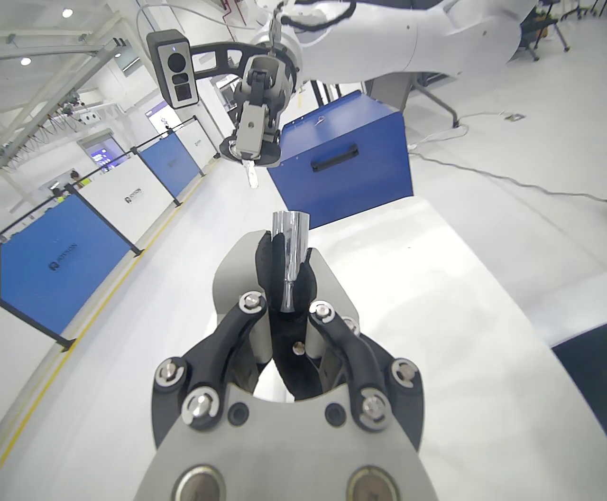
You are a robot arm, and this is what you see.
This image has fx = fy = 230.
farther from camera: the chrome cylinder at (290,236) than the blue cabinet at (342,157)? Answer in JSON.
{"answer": false}
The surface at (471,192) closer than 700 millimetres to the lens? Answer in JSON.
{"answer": false}
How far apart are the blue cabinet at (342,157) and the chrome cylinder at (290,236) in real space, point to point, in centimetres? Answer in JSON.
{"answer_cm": 61.3}
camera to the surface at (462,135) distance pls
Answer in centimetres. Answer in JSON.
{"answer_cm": 191.4}
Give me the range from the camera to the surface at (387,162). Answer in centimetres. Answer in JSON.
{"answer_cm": 66.0}
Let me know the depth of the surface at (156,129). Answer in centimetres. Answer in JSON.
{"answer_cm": 517.3}
